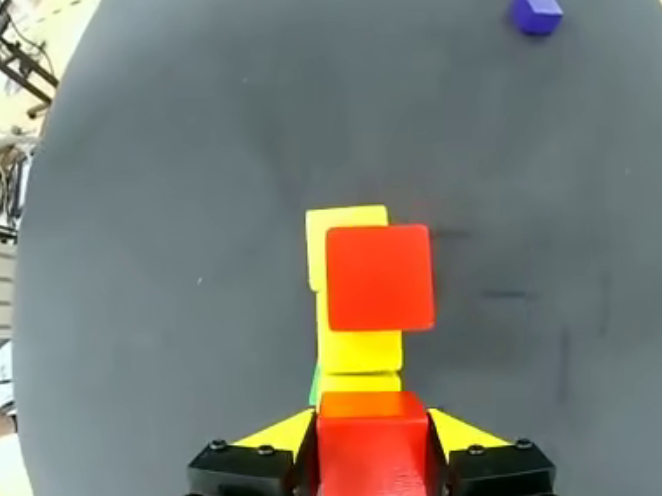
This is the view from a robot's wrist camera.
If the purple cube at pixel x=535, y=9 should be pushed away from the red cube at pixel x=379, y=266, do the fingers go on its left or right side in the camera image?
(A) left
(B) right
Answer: (A)
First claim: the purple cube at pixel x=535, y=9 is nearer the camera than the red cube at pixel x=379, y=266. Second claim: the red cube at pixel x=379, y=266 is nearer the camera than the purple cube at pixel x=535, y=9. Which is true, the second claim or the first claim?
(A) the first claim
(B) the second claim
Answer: (B)
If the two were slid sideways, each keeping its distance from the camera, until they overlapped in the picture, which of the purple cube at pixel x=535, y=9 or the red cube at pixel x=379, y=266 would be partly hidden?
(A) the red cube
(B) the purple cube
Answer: (B)
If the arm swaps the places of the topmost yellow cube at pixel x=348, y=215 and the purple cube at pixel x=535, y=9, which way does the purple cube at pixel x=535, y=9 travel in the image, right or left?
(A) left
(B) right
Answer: (A)
